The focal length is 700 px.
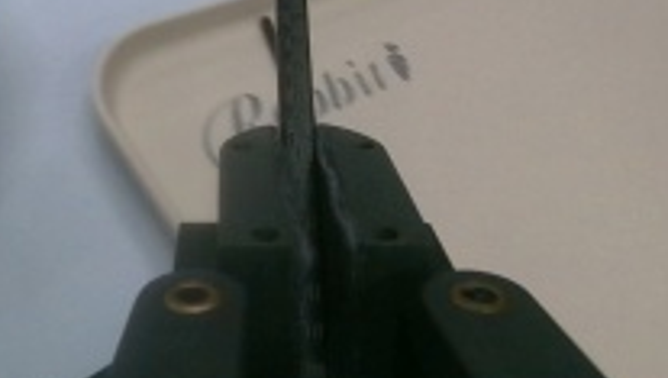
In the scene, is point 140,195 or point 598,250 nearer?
point 140,195

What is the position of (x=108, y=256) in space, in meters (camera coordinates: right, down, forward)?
(-0.067, 0.020, 0.203)

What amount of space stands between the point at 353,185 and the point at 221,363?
33mm

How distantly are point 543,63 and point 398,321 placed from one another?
0.859 feet

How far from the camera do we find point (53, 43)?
238 millimetres

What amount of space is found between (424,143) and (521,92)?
0.195ft

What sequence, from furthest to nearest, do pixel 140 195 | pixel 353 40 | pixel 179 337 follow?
pixel 353 40 → pixel 140 195 → pixel 179 337

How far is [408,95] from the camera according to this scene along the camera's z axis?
0.278 metres

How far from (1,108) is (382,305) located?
184 millimetres

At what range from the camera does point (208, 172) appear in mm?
228

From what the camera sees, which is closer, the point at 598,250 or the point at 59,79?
the point at 59,79

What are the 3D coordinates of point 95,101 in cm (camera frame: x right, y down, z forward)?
(-7.6, -2.8, 21.5)

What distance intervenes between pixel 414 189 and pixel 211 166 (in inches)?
2.86

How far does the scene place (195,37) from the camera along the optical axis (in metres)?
0.257

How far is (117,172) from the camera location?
21.9 cm

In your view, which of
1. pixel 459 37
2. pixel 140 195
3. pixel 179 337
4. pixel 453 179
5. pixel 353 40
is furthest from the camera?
pixel 459 37

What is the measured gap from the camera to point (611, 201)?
11.11 inches

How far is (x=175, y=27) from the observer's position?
0.249m

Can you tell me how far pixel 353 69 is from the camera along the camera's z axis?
0.276 meters

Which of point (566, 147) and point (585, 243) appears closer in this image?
point (585, 243)

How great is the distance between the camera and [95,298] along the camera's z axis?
7.67 inches

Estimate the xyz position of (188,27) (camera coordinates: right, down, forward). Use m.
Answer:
(-0.054, -0.060, 0.253)

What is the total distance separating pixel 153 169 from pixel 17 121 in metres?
0.047
